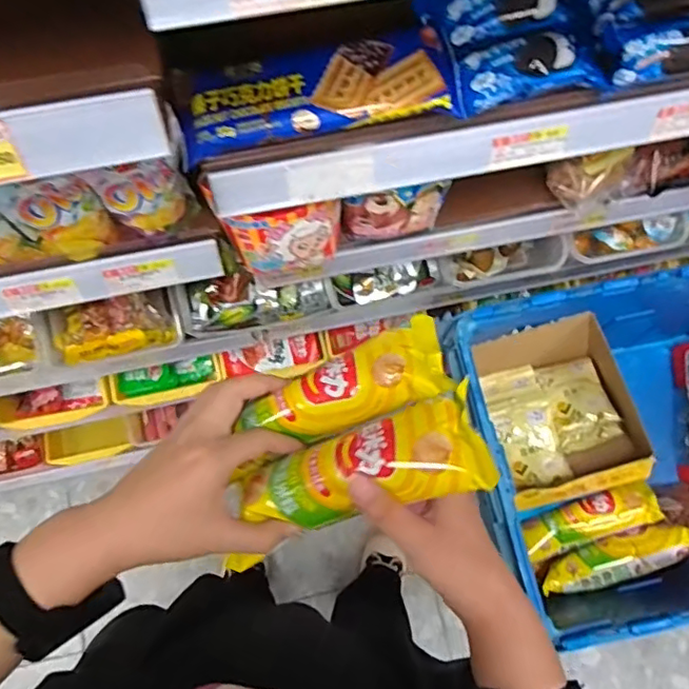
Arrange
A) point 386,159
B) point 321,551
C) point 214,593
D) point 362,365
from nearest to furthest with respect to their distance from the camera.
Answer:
point 362,365
point 386,159
point 214,593
point 321,551

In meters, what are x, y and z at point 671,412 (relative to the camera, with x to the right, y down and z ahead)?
(0.576, 0.120, 1.042)

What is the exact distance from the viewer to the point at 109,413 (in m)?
0.98

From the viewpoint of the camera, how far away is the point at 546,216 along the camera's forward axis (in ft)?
2.12

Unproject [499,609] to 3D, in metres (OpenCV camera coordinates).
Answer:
(0.099, 0.169, 0.378)

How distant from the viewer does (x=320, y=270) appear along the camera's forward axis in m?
0.64

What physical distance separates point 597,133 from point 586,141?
0.01 m

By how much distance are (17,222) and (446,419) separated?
36.6cm

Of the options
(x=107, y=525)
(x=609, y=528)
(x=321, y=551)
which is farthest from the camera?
(x=321, y=551)

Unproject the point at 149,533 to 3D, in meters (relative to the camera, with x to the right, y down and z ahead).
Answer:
(-0.126, 0.122, 0.382)

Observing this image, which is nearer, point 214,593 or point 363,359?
point 363,359

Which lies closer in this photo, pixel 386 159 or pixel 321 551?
pixel 386 159

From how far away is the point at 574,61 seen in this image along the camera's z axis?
448 mm

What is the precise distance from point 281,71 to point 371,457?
28.7 centimetres

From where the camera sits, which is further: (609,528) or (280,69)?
(609,528)

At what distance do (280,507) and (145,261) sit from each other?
276mm

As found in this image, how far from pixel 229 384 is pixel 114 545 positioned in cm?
12.8

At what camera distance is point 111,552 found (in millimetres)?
375

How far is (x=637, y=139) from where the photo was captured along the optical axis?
50.3 cm

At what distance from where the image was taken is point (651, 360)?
3.480 ft

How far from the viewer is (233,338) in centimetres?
83.0

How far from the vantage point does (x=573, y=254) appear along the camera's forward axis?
78.4 cm

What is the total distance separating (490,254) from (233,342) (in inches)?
15.11
